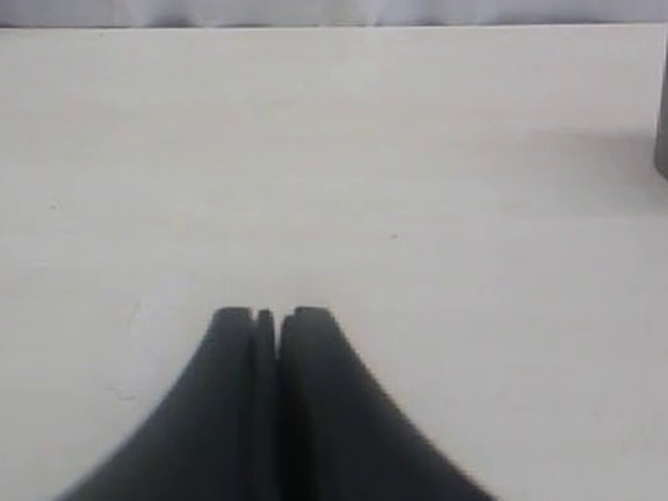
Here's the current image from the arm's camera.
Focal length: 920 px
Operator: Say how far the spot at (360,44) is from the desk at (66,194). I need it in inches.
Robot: ~10.0 in
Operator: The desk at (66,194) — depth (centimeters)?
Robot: Its depth is about 48.8 cm.
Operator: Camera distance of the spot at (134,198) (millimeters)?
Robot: That's 486 mm.
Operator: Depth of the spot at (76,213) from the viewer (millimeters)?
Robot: That's 474 mm.
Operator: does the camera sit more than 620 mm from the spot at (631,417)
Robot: No.
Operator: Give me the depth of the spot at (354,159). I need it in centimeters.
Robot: Somewhere near 52.2 cm.
